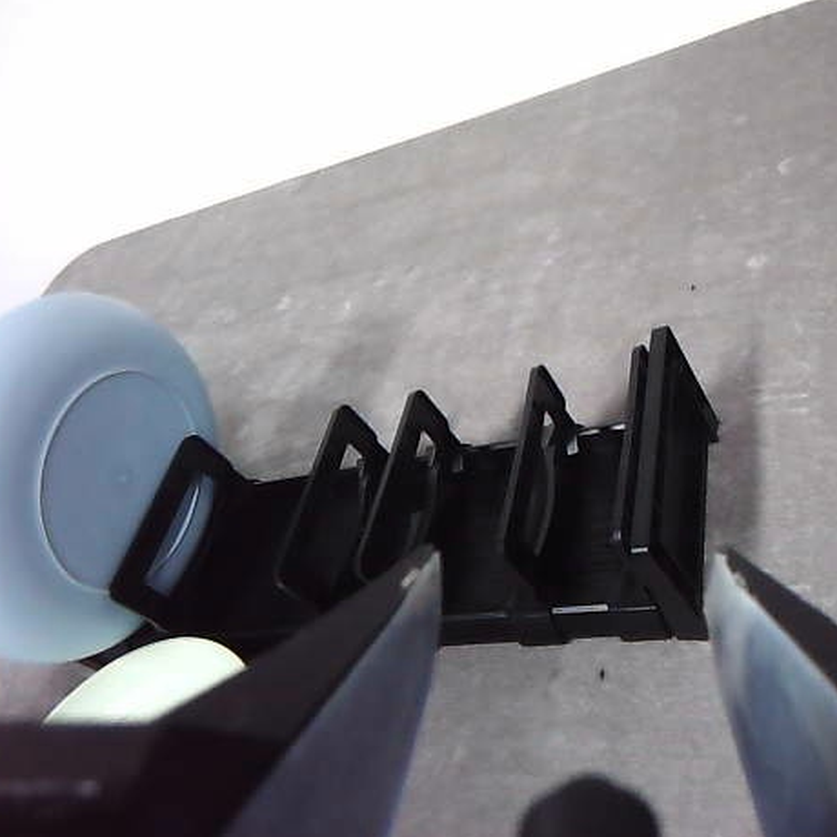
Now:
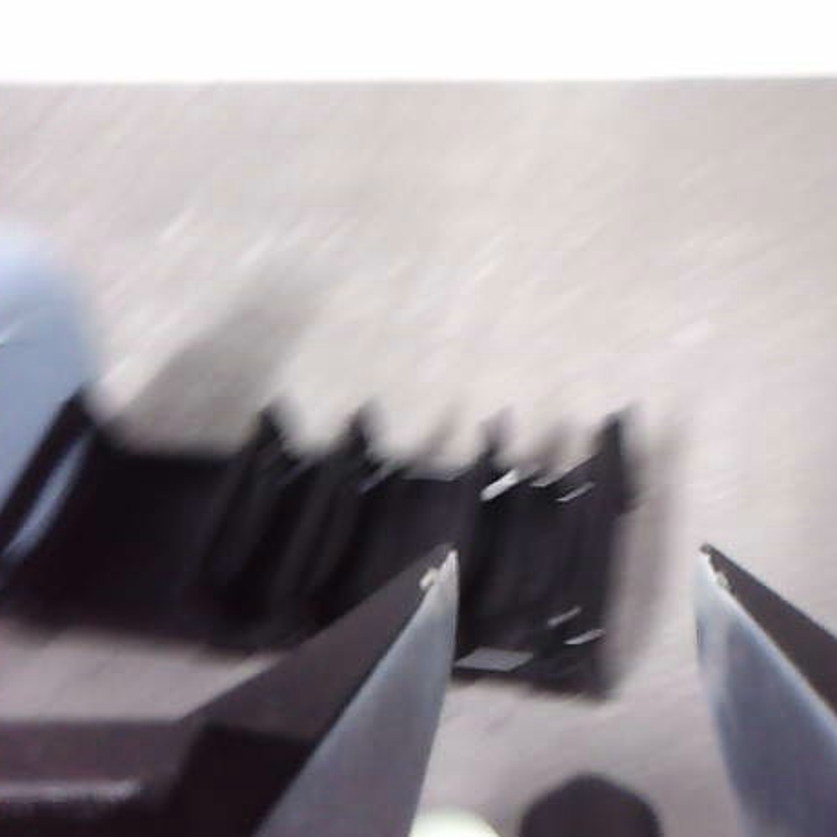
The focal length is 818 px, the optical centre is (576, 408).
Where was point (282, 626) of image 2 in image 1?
hidden
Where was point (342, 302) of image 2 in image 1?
[424, 325]
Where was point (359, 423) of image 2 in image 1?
[414, 412]
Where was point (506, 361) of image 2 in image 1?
[575, 335]
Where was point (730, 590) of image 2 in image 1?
on the gripper
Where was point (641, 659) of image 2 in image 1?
hidden
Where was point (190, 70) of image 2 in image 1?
[288, 174]
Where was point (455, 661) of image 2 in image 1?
[542, 619]
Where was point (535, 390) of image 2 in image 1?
[605, 354]
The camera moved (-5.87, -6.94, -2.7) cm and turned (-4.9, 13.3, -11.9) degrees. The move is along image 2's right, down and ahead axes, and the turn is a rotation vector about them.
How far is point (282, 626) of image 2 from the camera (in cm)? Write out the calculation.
In image 1: hidden, so can't triangulate
Depth ≈ 39.6 cm
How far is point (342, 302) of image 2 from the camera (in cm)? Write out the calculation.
In image 1: (424, 325)
Lens distortion: small
With the camera's turn undone = (424, 325) rotated by (4.9, -13.3, 11.9) degrees = (243, 192)
Shift in y = 192 − 302 = -110 px
Pixels from centre = 192 − 408 = -216 px
Depth = (focal length × move down − pixels from centre × move ahead) / shift = (818 × (-6.94) − (-216) × (-2.7)) / (-110) = (-5676.92 − 583.2) / (-110) = -6260.12 / (-110) = 56.9 cm
